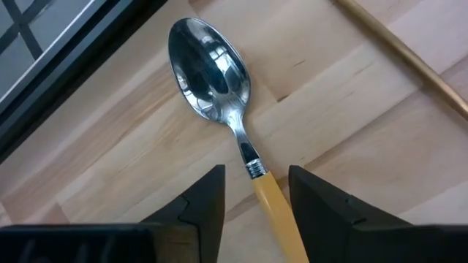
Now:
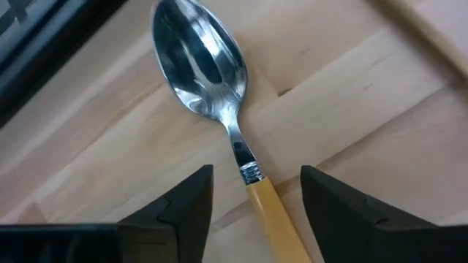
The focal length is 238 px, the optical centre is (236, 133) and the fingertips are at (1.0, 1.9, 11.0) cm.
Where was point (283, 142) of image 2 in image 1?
[282, 141]
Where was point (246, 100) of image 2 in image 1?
[249, 105]
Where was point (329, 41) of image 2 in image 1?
[320, 54]
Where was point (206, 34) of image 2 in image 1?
[216, 51]
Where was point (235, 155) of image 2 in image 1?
[242, 154]
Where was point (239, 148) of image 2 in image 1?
[245, 148]
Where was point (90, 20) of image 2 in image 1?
[112, 40]
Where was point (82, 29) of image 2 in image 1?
[105, 48]
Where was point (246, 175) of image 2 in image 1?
[252, 171]
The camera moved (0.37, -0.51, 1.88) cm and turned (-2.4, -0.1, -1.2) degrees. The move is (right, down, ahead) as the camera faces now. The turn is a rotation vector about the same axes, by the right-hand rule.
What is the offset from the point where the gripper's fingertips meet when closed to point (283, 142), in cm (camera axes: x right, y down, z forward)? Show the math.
Match in image 1: (282, 141)
Lens distortion: small
With the camera's turn undone = (282, 141) rotated by (2.4, 0.1, 1.2) degrees = (282, 132)
Parallax in y = 132 - 142 = -10 px
Pixels from centre = 132 - 133 = -1 px
Depth = (focal length * move down - pixels from centre * move ahead) / parallax = (238 * (-0.51) - (-1) * 1.88) / (-10) = (-121.38 - (-1.88)) / (-10) = -119.5 / (-10) = 11.9 cm
Right of the camera = (x - centre x) * depth / focal length = (283 - 236) * 11.9 / 238 = 2.4 cm
Down from the camera = (y - centre y) * depth / focal length = (142 - 133) * 11.9 / 238 = 0.5 cm
From the fingertips = (right, down, depth) - fingertips = (2.4, 0.5, 11.9) - (1.0, 1.9, 11.0) = (1.4, -1.4, 0.9) cm
Between the fingers? maybe
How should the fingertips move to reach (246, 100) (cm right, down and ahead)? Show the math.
Match in image 1: (249, 105)
Lens distortion: small
With the camera's turn undone = (249, 105) rotated by (2.4, 0.1, 1.2) degrees = (250, 95)
Parallax in y = 95 - 100 = -5 px, too small to triangulate
Depth ≈ 12.4 cm
Right of the camera = (x - centre x) * depth / focal length = (246 - 236) * 12.4 / 238 = 0.5 cm
Down from the camera = (y - centre y) * depth / focal length = (100 - 133) * 12.4 / 238 = -1.7 cm
From the fingertips = (right, down, depth) - fingertips = (0.5, -1.7, 12.4) - (1.0, 1.9, 11.0) = (-0.5, -3.6, 1.4) cm
Between the fingers? no
